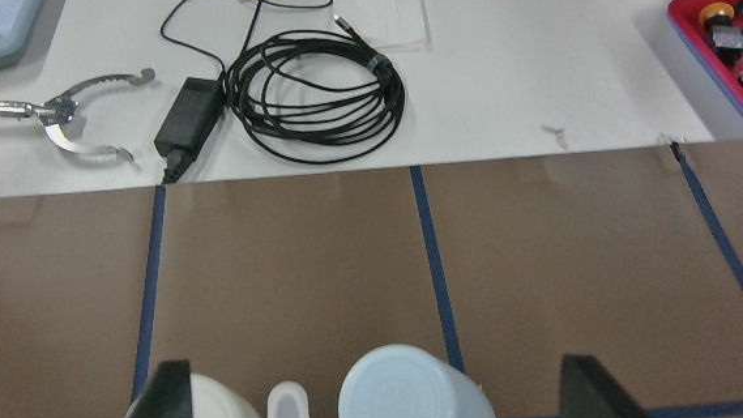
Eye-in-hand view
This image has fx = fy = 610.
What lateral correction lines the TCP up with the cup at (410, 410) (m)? right by 0.027
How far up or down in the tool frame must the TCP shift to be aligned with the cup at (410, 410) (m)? down by 0.079
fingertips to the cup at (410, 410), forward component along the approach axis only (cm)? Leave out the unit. 12.1
